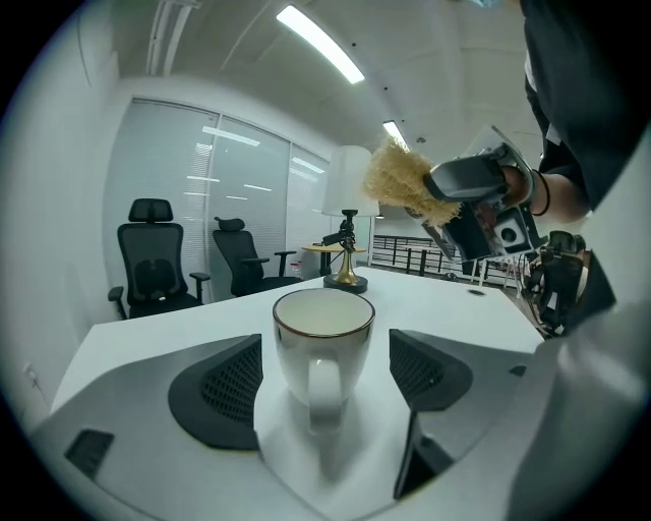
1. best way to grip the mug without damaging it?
Grip the sides gently, keep it upright.
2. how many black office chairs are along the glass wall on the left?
There are two black office chairs.
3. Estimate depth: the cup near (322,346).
Roughly 8.2 centimeters.
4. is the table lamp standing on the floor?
No, it's standing on the white table.
